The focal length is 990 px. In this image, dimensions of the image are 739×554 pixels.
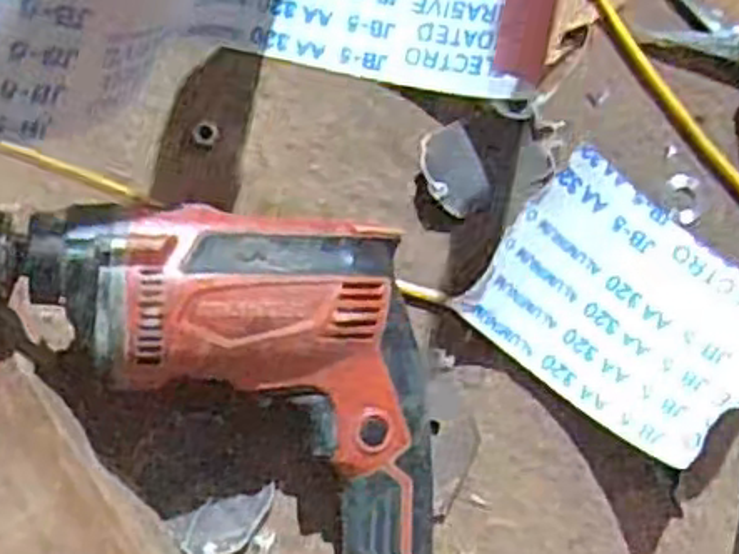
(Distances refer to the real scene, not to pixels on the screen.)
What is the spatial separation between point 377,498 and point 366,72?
21.8cm

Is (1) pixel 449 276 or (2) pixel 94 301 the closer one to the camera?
(2) pixel 94 301

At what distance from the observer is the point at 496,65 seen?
1.643ft

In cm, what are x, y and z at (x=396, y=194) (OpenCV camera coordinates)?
(1.4, -4.3, 51.7)

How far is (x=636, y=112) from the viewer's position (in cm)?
51.2

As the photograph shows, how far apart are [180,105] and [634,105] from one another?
237 mm

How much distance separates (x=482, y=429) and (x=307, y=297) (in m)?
0.12

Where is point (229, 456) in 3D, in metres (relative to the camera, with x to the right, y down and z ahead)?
(-0.073, 0.094, 0.519)

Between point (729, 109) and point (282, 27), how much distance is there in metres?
0.24

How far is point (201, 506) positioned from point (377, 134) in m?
0.21

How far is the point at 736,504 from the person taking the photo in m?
0.50

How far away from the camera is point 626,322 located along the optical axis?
0.50 m

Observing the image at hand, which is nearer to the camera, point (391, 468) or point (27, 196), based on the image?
point (391, 468)

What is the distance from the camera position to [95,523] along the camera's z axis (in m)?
0.46

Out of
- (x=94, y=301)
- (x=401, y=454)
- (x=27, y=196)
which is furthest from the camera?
(x=27, y=196)

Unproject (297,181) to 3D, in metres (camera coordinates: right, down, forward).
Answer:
(-0.038, -0.050, 0.521)

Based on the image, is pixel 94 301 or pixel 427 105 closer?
pixel 94 301

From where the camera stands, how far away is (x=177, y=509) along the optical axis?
1.703ft

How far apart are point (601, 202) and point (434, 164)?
0.286 feet

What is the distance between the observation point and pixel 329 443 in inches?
18.46

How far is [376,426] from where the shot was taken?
1.548 feet

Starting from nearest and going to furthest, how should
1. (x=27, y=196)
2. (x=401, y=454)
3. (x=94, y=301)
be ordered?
(x=94, y=301) < (x=401, y=454) < (x=27, y=196)

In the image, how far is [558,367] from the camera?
0.50 meters
